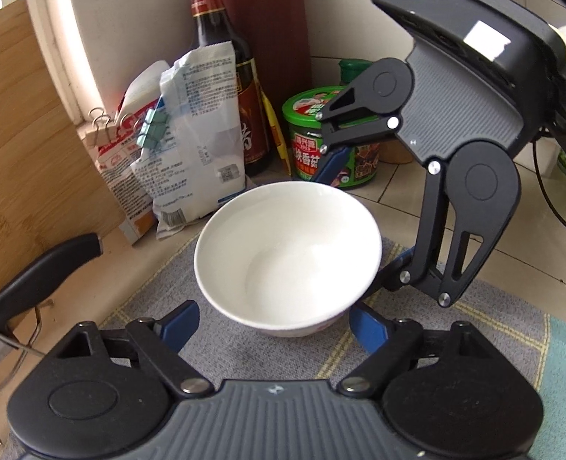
> Depth reading at the grey checked mat at (501,312)?
Roughly 15.3 cm from the viewpoint.
> How far do you reckon point (459,94) is from the grey checked mat at (501,312)?
Looks like 15.9 cm.
> How far into the scene is point (88,156), counting from the camera?
Around 17.2 cm.
> What is the Euclidean distance between point (328,105) and point (99,344)?
Around 20.1 cm, point to point.
> Find the distance between point (287,145) and the camera.
28.0 cm.
> How far away does point (328,105) sit from the point where this was shot?
Somewhere near 19.0 cm.
> Distance, point (257,107) to point (287,145)?
Just about 5.1 cm.
